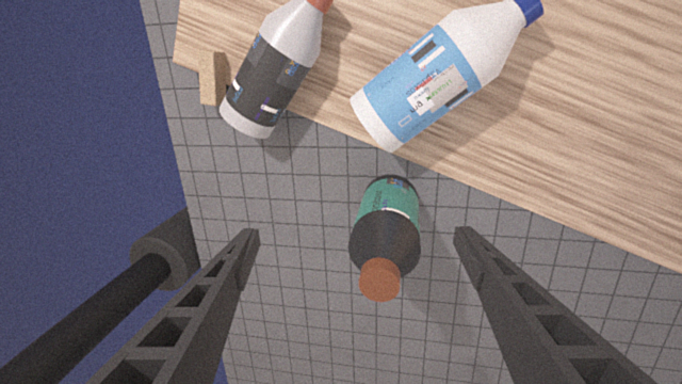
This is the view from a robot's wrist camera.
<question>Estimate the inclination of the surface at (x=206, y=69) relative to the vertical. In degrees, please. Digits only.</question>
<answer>90</answer>
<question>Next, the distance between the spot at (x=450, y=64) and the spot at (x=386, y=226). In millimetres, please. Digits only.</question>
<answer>136</answer>
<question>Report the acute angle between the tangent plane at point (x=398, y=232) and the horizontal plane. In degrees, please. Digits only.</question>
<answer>60</answer>
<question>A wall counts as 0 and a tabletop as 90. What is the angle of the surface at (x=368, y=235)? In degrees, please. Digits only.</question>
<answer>30</answer>
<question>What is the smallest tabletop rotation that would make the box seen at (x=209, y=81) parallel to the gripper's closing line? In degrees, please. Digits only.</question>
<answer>82</answer>
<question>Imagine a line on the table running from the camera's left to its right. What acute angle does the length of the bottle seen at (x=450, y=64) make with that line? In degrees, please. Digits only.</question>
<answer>40</answer>
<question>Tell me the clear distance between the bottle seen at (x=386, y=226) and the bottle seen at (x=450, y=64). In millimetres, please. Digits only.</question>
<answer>36</answer>
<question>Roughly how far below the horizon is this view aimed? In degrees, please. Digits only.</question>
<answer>65</answer>
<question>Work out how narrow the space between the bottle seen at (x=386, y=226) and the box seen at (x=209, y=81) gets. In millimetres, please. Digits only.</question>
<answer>185</answer>
